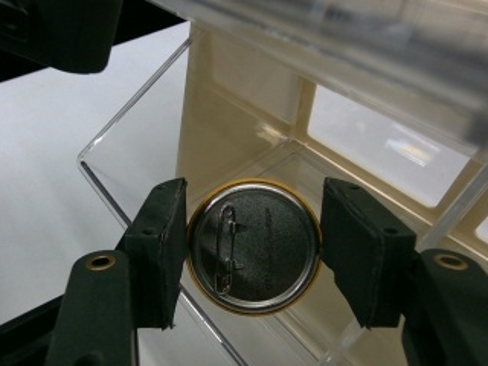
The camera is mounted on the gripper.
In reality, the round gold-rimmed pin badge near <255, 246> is 3.4 centimeters wide.
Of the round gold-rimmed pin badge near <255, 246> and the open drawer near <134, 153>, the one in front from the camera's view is the round gold-rimmed pin badge.
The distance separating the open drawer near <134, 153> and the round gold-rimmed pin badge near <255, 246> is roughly 21.1 centimeters.
